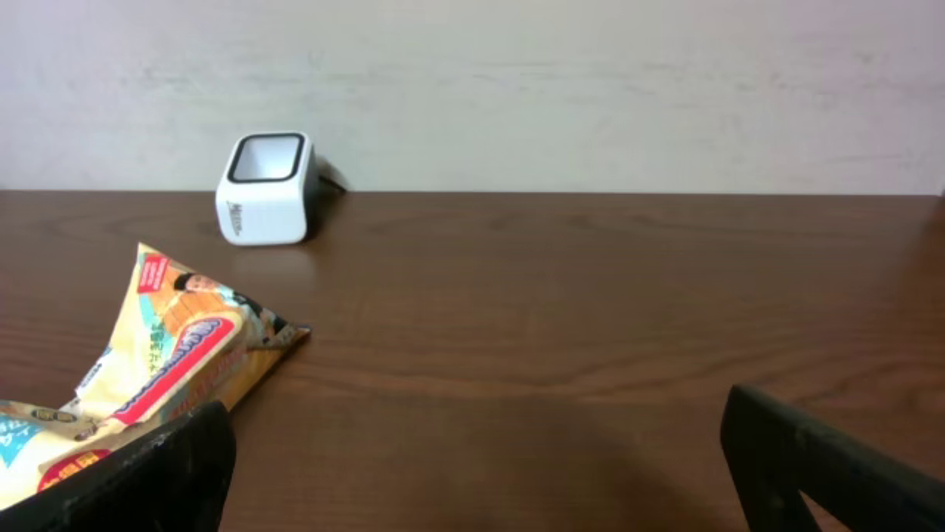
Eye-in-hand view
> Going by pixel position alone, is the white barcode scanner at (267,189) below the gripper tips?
No.
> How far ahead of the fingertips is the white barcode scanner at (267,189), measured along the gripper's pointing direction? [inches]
Still 15.0 in.
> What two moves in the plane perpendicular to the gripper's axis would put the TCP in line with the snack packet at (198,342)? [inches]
The alignment correction needed for the snack packet at (198,342) in gripper coordinates is 6.5 in left and 3.6 in down.
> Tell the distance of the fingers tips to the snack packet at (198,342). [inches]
The gap is 9.9 in.
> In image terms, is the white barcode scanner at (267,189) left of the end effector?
Yes
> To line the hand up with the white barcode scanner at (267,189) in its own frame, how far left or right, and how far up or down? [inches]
It's 7.8 in left and 2.2 in down in the gripper's frame.
